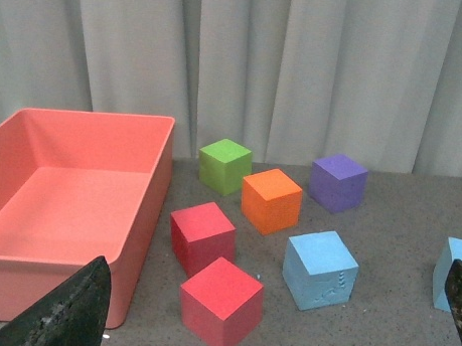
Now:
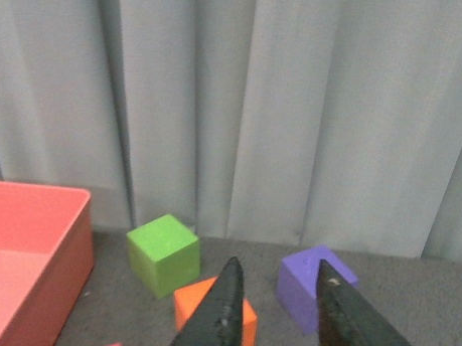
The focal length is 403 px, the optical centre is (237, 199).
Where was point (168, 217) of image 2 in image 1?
[226, 140]
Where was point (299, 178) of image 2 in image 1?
[321, 109]
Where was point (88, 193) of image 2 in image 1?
[172, 119]
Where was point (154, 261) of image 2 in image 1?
[224, 162]
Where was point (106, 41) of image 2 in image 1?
[182, 10]
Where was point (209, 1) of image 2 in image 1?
out of view
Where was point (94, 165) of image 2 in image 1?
[168, 104]
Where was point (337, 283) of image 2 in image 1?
on the gripper
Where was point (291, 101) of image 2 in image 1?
[317, 48]
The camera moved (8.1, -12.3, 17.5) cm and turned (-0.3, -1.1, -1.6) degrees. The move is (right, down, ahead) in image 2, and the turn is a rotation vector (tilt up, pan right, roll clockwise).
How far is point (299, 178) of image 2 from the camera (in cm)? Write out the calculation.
Match in image 1: (321, 109)
Lens distortion: small
Corrected for the turn = (321, 109) rotated by (0.3, 1.1, 1.6) degrees = (332, 109)
Shift in y = 109 - 178 = -69 px
Pixels from centre = 109 - 199 = -90 px
Depth = (focal length * move down - pixels from centre * move ahead) / shift = (403 * (-12.3) - (-90) * 17.5) / (-69) = (-4956.9 - (-1575)) / (-69) = -3381.9 / (-69) = 49.0 cm
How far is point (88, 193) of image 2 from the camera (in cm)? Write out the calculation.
Match in image 1: (172, 119)
Lens distortion: small
Corrected for the turn = (172, 119) rotated by (0.3, 1.1, 1.6) degrees = (182, 115)
Shift in x = 182 - 88 = 94 px
Pixels from centre = 182 - 237 = -55 px
Depth = (focal length * move right - pixels from centre * move ahead) / shift = (403 * 8.1 - (-55) * 17.5) / 94 = (3264.3 - (-962.5)) / 94 = 4226.8 / 94 = 45.0 cm
